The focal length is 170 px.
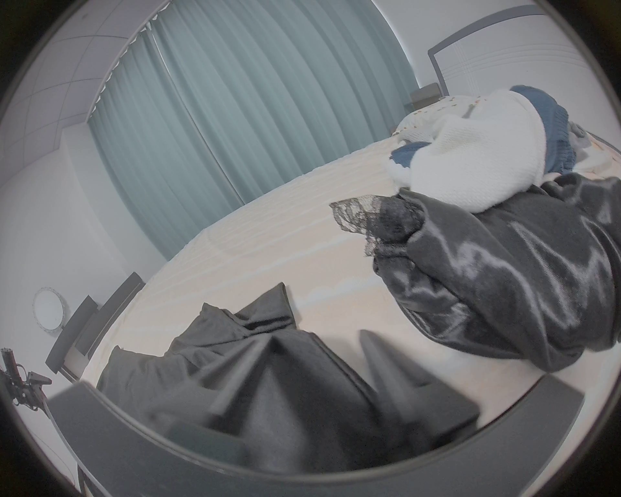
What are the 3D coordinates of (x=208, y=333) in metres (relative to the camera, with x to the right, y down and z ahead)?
(-0.083, 0.068, 0.114)

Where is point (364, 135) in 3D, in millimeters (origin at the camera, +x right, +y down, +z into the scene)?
(411, -845, 1077)

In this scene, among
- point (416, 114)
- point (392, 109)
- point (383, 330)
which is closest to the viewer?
point (383, 330)

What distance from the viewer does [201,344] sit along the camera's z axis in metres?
0.11

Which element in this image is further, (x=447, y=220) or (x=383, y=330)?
(x=383, y=330)

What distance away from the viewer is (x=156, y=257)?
5.954ft

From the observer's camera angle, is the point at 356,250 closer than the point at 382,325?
No

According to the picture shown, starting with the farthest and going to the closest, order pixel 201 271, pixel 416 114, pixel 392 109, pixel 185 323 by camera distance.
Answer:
1. pixel 392 109
2. pixel 416 114
3. pixel 201 271
4. pixel 185 323

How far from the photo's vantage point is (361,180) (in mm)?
349

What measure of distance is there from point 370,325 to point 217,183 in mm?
1642

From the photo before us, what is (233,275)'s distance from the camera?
253 mm

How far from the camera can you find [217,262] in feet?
1.15

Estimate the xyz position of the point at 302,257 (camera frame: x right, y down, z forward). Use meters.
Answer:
(-0.009, 0.011, 0.204)

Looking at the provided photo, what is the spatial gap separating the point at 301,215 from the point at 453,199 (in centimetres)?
27.5

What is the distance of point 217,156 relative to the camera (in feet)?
3.96

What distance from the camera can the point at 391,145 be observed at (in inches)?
21.27

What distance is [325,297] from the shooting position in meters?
0.14

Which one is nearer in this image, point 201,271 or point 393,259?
point 393,259

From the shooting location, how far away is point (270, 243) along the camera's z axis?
0.29 meters

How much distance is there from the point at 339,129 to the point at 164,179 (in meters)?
1.72

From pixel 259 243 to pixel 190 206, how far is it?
1671mm

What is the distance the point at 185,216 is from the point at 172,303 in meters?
1.70

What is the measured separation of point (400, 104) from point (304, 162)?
2.955 ft
